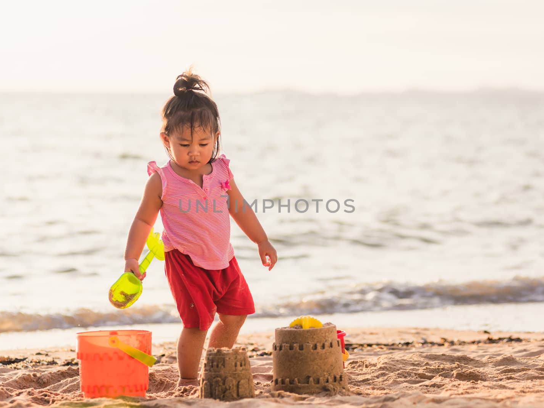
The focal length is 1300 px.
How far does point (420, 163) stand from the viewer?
32.3m

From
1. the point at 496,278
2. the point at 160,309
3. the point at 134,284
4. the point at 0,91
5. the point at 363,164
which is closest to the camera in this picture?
the point at 134,284

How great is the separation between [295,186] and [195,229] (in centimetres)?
1979

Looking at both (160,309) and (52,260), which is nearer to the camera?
(160,309)

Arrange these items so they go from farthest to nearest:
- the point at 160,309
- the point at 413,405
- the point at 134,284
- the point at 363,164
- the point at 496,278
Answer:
the point at 363,164
the point at 496,278
the point at 160,309
the point at 134,284
the point at 413,405

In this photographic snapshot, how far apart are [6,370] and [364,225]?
12930mm

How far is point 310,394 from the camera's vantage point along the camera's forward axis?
5.36 meters

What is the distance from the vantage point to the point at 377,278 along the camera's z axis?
46.1ft

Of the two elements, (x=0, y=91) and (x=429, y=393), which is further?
(x=0, y=91)

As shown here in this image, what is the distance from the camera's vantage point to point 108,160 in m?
28.2

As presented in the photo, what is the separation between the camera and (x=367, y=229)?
19.3 metres

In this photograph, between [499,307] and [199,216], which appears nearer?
[199,216]

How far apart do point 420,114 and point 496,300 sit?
42126 mm

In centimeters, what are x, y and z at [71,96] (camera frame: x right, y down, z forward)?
(-831, -444, 5396)

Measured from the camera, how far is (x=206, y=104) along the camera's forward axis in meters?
6.24

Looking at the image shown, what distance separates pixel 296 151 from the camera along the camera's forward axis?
33.5 m

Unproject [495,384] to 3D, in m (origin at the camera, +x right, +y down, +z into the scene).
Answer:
(1.01, 0.81, 5.87)

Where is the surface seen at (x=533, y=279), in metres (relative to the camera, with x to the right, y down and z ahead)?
(2.69, 0.78, 13.44)

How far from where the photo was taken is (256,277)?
1380cm

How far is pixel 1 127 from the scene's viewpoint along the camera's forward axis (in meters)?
35.1

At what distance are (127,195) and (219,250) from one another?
16.4 meters

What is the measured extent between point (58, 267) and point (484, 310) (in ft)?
16.7

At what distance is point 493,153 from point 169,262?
30777 millimetres
